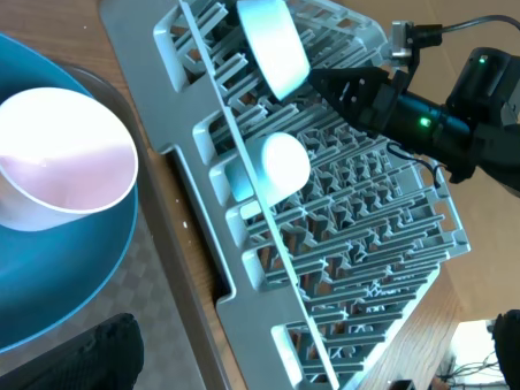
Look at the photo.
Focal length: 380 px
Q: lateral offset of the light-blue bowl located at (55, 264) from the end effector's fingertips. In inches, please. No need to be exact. 7 inches to the left
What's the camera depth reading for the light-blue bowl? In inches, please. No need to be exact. 10 inches
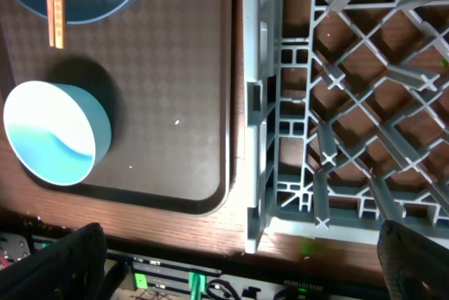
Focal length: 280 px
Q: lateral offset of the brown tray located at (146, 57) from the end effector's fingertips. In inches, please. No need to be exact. 4 inches to the left
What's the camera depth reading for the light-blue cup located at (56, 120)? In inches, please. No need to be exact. 14 inches
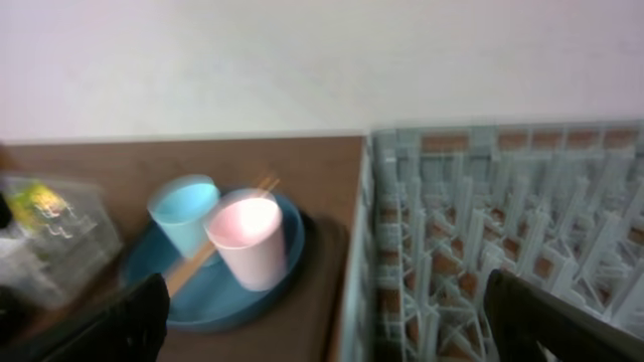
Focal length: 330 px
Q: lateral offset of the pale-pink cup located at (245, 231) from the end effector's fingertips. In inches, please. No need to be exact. 3 inches to the left
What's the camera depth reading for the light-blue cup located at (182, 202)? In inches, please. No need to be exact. 16 inches
